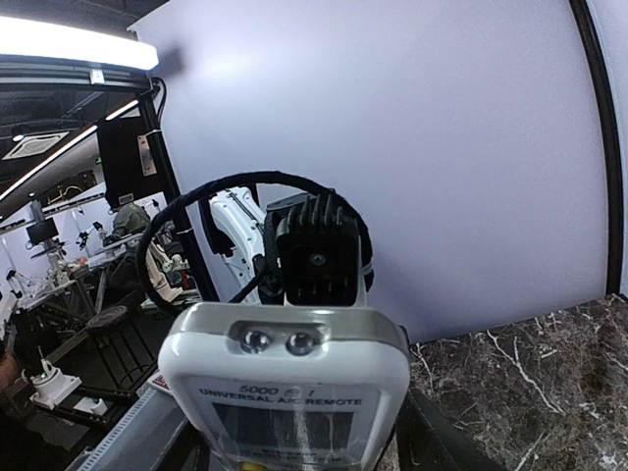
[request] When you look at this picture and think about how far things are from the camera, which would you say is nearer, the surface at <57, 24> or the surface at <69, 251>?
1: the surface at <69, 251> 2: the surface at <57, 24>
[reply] 2
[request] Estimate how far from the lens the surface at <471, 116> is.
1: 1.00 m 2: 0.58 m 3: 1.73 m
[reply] 2
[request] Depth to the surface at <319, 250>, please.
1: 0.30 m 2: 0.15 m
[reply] 2
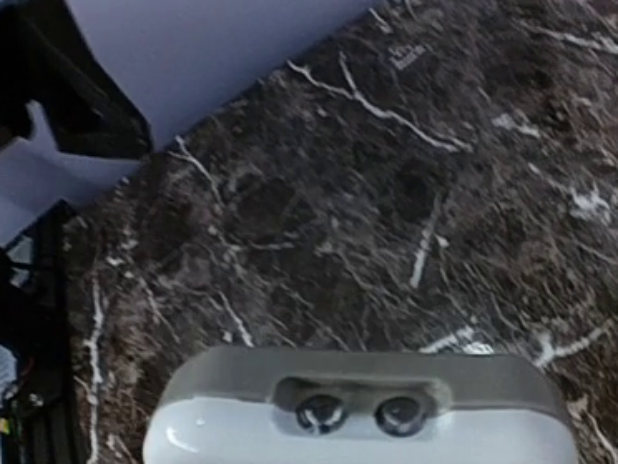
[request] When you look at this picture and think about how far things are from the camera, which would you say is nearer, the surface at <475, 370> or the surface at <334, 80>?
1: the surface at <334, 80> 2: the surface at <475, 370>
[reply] 2
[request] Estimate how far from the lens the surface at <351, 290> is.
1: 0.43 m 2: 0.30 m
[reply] 1
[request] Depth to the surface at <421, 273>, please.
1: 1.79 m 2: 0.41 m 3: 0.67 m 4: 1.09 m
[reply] 2
